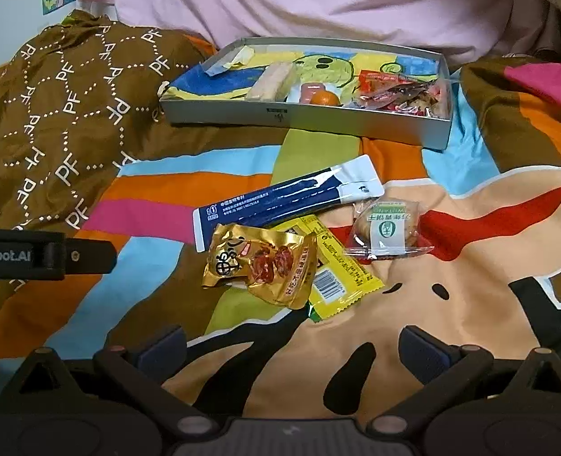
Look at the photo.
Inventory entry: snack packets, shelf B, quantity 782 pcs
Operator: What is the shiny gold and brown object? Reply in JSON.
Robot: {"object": "snack packet"}
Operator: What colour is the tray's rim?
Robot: The tray's rim is grey.
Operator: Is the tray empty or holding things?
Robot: Holding things
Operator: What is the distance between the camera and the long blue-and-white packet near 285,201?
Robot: 29.1 centimeters
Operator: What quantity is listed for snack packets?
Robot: 782 pcs
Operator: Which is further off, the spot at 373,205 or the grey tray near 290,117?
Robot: the grey tray near 290,117
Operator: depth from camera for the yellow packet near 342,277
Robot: 23.3 centimeters
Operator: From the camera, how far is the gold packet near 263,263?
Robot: 25.2 centimeters
